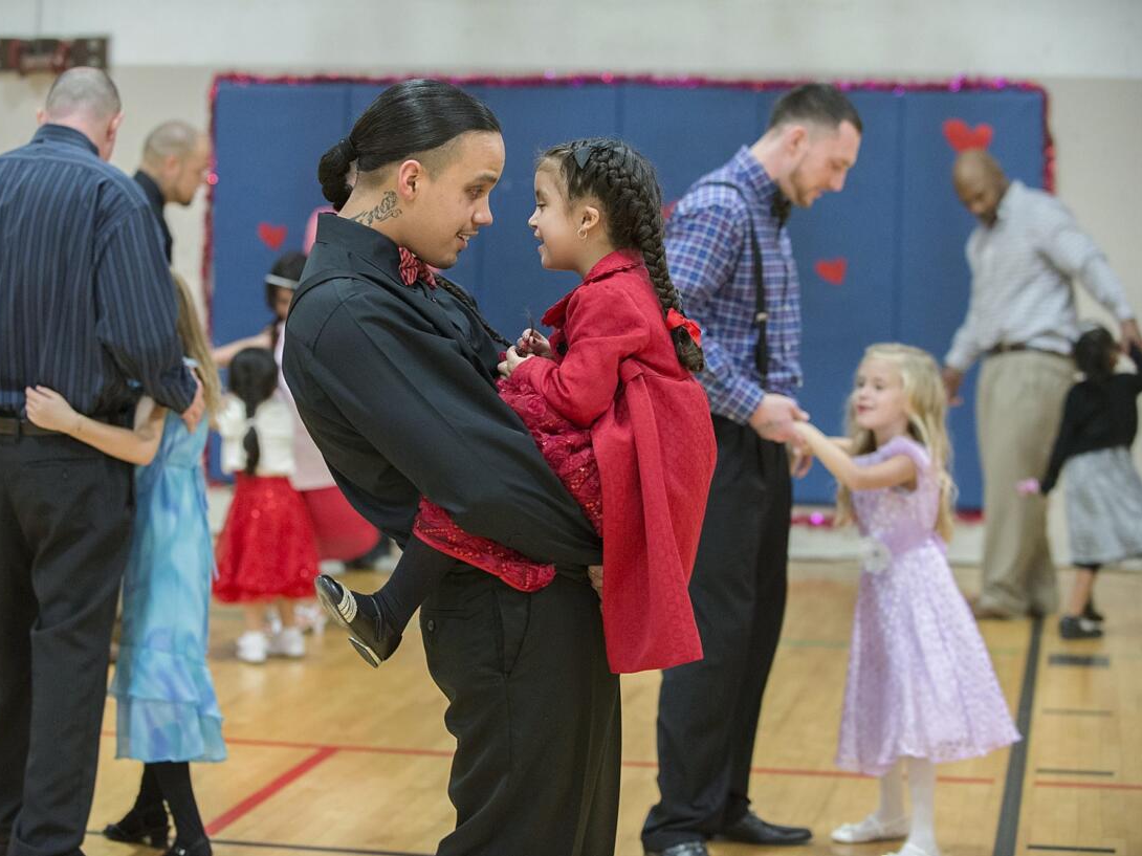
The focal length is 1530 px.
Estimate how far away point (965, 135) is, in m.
8.266
